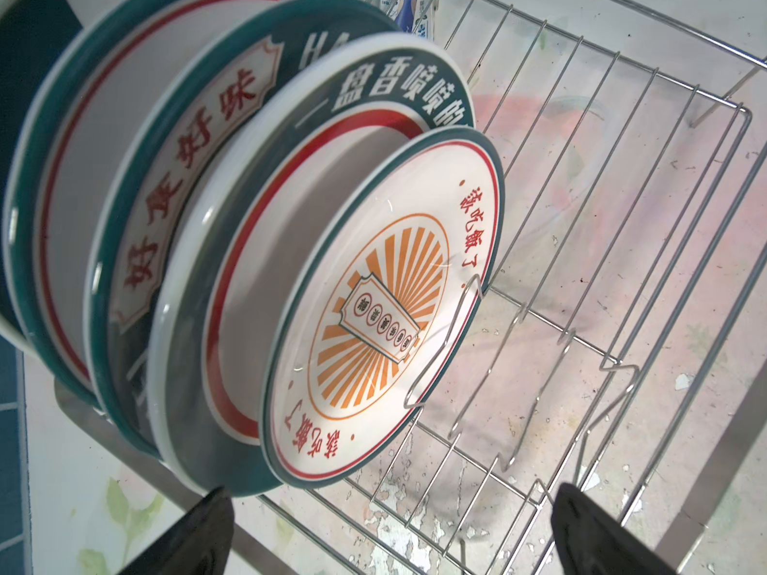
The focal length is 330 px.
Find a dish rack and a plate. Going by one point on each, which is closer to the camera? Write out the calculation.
Dish rack: pixel (621, 364), depth ≈ 25.2 cm
Plate: pixel (350, 109), depth ≈ 10.3 cm
Depths: 10.3 < 25.2
Answer: plate
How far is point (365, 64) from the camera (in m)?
0.096
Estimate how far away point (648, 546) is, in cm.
23.9
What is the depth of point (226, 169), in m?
0.081
